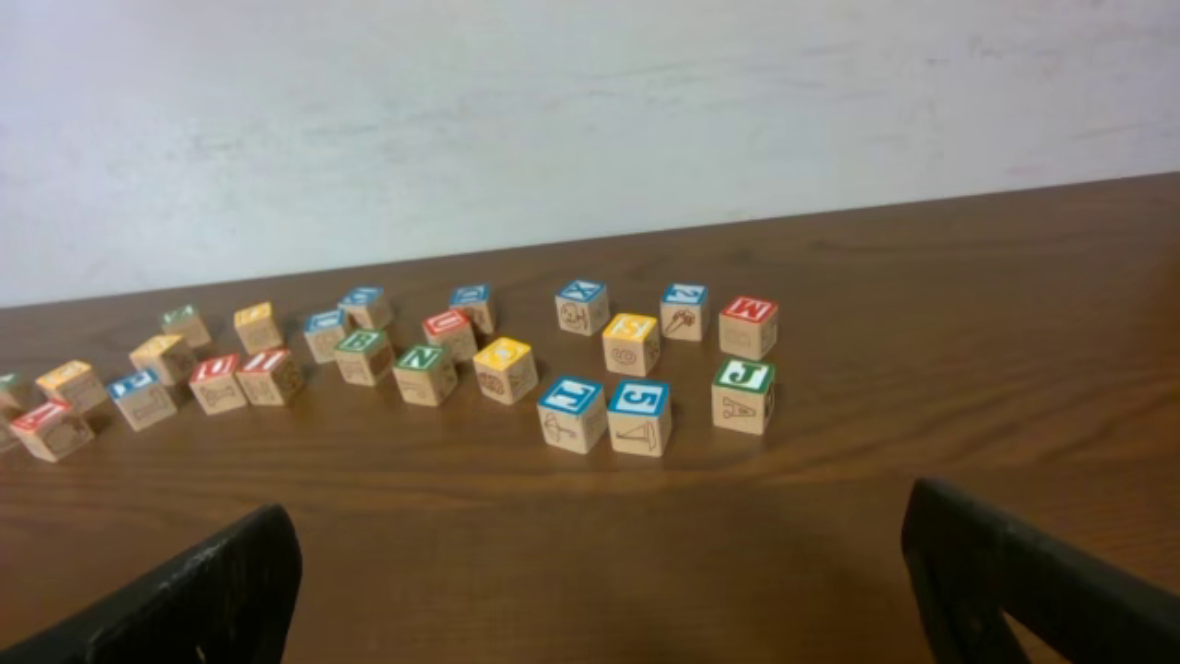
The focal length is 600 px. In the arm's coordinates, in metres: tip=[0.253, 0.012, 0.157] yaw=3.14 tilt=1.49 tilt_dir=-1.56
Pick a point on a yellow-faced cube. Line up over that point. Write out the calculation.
Yellow-faced cube: pixel (506, 367)
Where the gripper would land: below the picture
Offset right in the picture ≈ -0.069 m
Offset up in the picture ≈ 0.257 m
Picture right, in the arm's axes = (cos(yaw), sin(yaw)) = (cos(3.14), sin(3.14)) = (-1.000, 0.002)
Picture up, in the arm's axes = (-sin(yaw), cos(yaw)) = (-0.002, -1.000)
Move = offset right × picture right + offset up × picture up = -0.069 × (-1.000, 0.002) + 0.257 × (-0.002, -1.000) = (0.068, -0.257) m
Goal = tip + move = (0.253, 0.012) + (0.068, -0.257) = (0.321, -0.245) m
Distance to move = √(0.068² + (-0.257)²) = 0.266 m
Lined up to begin with (within 0.02 m)? 0.266 ≥ 0.02, so no
